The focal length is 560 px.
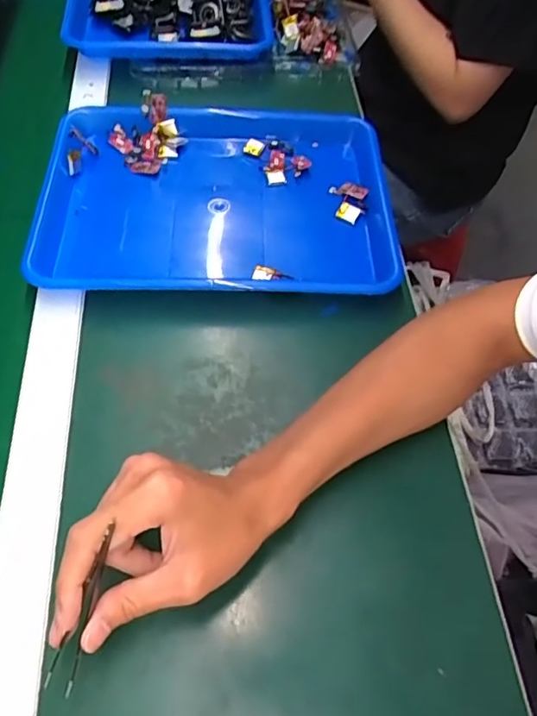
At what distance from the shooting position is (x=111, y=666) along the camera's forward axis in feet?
1.108

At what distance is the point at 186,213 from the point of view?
545 mm

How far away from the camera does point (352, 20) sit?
1635 millimetres

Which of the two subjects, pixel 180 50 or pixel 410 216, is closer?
pixel 180 50

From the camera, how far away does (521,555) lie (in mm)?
712

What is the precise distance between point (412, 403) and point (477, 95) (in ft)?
1.608

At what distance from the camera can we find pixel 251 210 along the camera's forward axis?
0.563m

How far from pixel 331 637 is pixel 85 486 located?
19.8 cm

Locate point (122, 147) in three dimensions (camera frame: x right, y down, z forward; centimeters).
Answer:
(-15.6, -22.6, 60.2)

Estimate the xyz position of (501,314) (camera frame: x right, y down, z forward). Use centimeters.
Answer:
(17.2, -3.2, 41.7)

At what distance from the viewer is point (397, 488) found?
0.416m

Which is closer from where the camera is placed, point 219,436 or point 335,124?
point 219,436

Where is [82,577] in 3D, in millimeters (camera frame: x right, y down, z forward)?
(-96, 113, 290)

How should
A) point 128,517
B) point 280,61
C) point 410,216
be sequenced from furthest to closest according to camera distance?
point 410,216 → point 280,61 → point 128,517

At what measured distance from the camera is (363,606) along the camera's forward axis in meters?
0.380

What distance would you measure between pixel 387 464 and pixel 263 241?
24.8 cm

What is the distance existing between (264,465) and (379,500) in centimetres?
9.9

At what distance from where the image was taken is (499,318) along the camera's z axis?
41.6cm

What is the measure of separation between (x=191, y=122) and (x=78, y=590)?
0.487 meters

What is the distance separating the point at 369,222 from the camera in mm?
561

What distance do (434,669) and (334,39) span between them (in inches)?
28.04

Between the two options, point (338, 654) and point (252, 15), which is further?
point (252, 15)

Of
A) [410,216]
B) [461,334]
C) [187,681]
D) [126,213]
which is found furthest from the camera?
[410,216]
